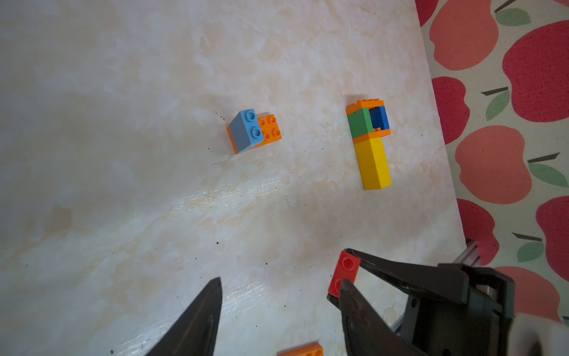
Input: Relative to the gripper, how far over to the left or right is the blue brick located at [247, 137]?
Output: Left by 3.2 centimetres.
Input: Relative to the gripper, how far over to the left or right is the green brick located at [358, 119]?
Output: Right by 12.9 centimetres.
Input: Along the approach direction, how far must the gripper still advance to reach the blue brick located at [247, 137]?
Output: Roughly 12.8 centimetres.
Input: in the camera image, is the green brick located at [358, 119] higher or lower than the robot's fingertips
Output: Higher.
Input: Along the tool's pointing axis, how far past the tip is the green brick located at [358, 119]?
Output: Roughly 26.9 centimetres.
